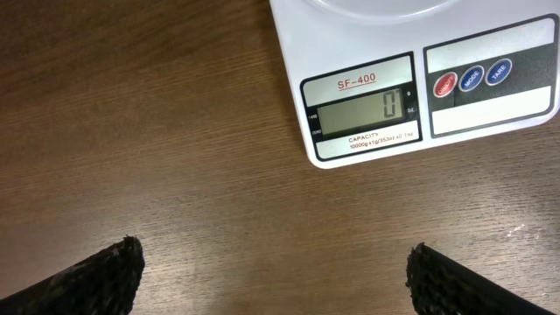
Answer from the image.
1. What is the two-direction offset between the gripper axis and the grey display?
right: 5.7 centimeters; up: 2.1 centimeters
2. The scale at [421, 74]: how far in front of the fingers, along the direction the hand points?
around 10.2 centimeters
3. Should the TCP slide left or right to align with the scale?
right
